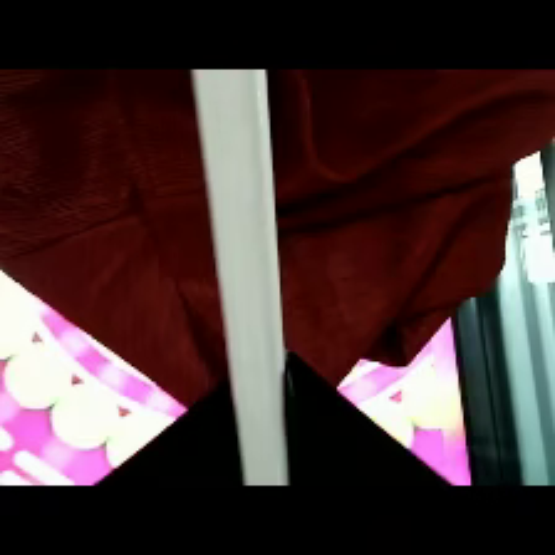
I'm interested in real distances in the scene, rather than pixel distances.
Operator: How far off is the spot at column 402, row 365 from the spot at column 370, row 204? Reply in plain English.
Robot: The vector from the spot at column 370, row 204 to the spot at column 402, row 365 has a length of 9.2 cm.
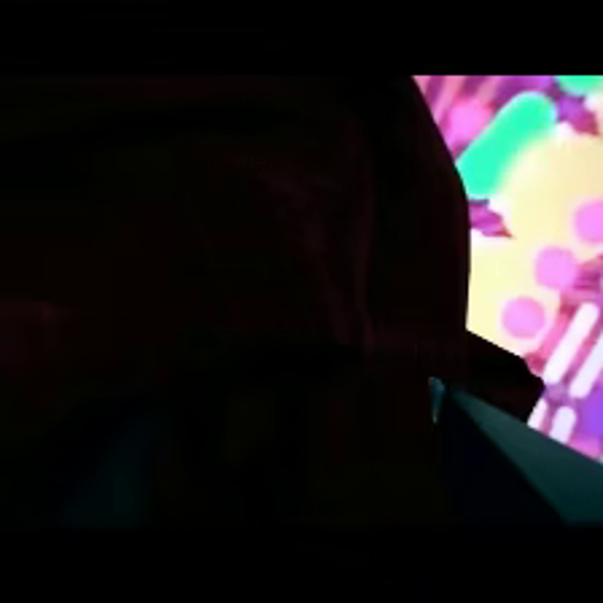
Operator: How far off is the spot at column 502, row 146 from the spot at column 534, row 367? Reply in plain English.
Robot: The vector from the spot at column 534, row 367 to the spot at column 502, row 146 has a length of 9.5 cm.
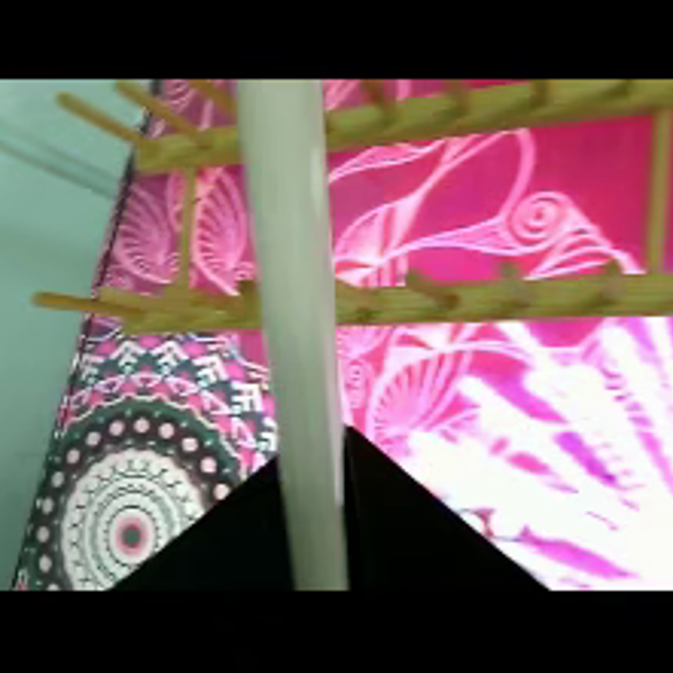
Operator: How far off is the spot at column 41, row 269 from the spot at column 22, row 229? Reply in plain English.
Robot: The vector from the spot at column 22, row 229 to the spot at column 41, row 269 has a length of 3.2 cm.
